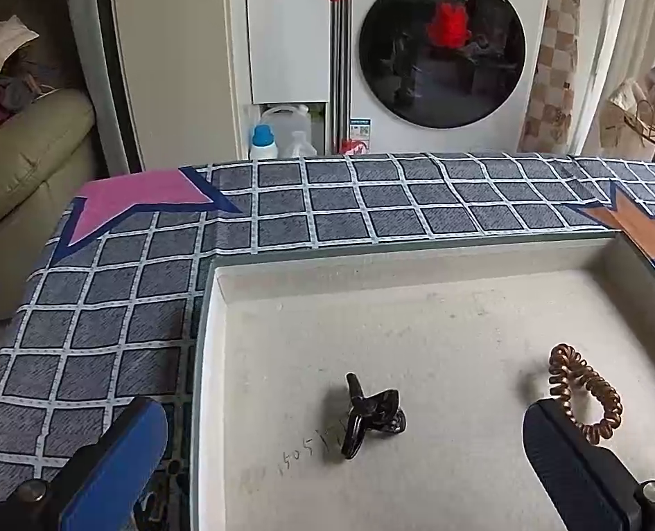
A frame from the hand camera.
Input: Compute the depth of the spot at pixel [275, 501] in camera coordinates. (in cm) Leave out the unit.
Output: 17.2
Input: Compute the depth of the spot at pixel [470, 410] in camera coordinates. (in cm) Leave out the unit.
Output: 20.5
Input: Compute the depth of the spot at pixel [4, 130] in camera coordinates. (in cm) Leave out the unit.
Output: 68.4
Input: Compute the depth of the spot at pixel [21, 336] in camera coordinates. (in cm) Leave out the unit.
Output: 24.3
Input: Compute the depth of the spot at pixel [353, 163] in camera coordinates. (in cm) Leave out the unit.
Output: 39.7
Input: Compute the depth of the spot at pixel [374, 34] in camera coordinates. (in cm) Leave out the unit.
Output: 106.9
